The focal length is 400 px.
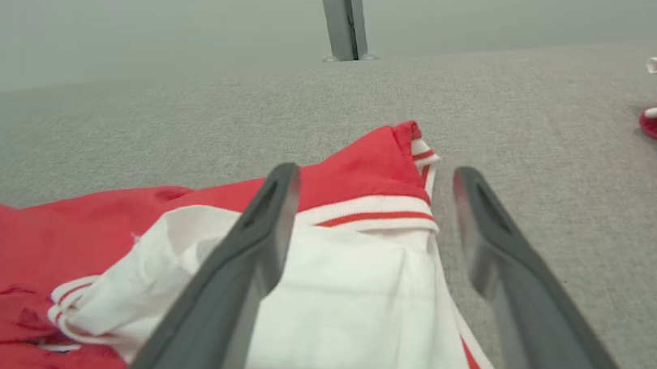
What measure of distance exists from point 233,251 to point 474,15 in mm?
643

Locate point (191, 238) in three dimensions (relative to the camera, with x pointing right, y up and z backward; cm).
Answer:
(-4.8, -1.9, -14.9)

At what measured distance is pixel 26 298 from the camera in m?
0.180

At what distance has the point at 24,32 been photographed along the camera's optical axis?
778 mm

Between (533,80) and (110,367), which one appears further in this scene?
(533,80)

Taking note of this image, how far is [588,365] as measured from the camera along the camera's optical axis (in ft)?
0.191

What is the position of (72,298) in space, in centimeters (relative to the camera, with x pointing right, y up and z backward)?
(-8.9, -4.0, -15.3)

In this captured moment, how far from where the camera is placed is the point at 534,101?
0.896 feet

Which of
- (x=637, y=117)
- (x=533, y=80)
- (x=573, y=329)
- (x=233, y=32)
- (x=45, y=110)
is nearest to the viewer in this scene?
(x=573, y=329)

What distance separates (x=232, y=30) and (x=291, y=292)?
0.638 meters

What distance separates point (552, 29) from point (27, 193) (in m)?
0.682

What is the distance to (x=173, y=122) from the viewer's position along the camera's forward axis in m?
0.335

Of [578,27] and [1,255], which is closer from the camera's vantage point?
[1,255]

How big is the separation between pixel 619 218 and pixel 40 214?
0.959 feet

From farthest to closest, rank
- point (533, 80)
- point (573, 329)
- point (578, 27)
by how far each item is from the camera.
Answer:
1. point (578, 27)
2. point (533, 80)
3. point (573, 329)

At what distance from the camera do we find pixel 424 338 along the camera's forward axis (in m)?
0.140

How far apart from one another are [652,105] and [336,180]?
23.6 cm

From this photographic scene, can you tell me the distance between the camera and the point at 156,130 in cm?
32.9

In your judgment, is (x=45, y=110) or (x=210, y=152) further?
(x=45, y=110)

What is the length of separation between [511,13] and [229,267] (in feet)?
2.156

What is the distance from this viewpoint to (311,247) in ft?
0.540

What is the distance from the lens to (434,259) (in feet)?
0.537

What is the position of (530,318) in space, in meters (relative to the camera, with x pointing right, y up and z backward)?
(0.035, -0.024, -0.067)
